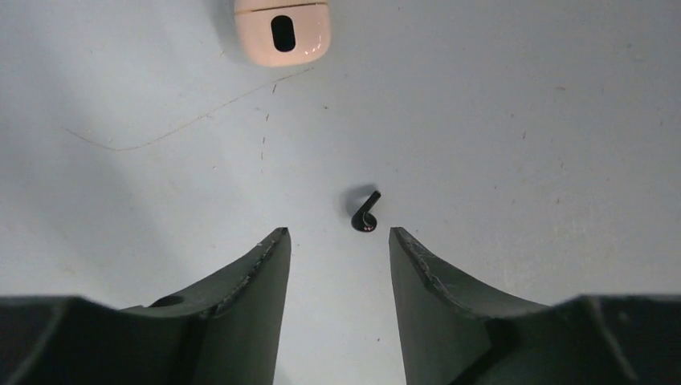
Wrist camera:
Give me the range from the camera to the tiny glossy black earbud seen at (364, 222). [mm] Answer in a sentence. The z-distance from the camera to the tiny glossy black earbud seen at (364, 222) is 253 millimeters.
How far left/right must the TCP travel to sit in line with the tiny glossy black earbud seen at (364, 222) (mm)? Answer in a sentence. The lateral move that lines the hand up with the tiny glossy black earbud seen at (364, 222) is 18 millimeters right.
